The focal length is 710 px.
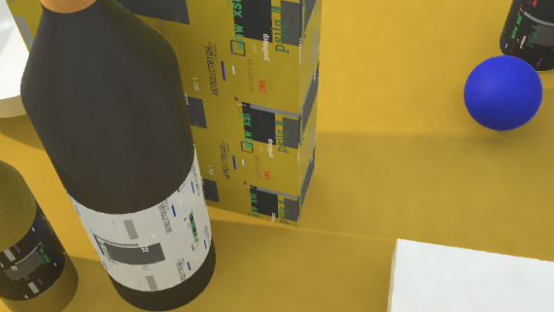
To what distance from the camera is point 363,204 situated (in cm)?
61.1

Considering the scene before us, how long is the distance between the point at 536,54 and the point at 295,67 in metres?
0.33

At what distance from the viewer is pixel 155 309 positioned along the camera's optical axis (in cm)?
55.6

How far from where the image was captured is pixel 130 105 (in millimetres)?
365

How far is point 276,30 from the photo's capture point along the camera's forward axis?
16.17 inches

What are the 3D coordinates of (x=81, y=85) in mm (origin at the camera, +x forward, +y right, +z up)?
(353, -98, 36)

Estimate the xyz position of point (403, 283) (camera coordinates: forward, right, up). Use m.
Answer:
(0.531, 0.095, -0.095)

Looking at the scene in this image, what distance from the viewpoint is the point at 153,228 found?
45.3cm

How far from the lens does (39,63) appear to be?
14.07 inches

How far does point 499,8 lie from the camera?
74.2 centimetres

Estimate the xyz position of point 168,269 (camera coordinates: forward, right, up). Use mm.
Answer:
(504, -77, -81)

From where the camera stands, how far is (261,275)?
57.5cm

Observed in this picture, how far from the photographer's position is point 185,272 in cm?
52.2
